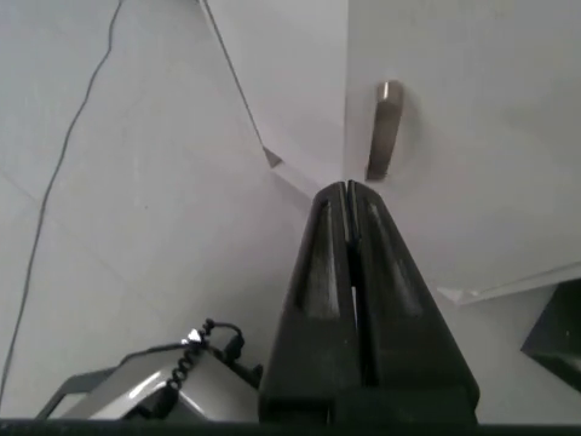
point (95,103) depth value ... 1.324 m
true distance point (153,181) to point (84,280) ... 0.334 m
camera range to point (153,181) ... 1.194 m
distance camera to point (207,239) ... 1.106 m
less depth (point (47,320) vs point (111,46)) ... point (47,320)
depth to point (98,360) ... 1.049 m
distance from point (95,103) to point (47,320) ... 0.684 m
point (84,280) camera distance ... 1.136 m
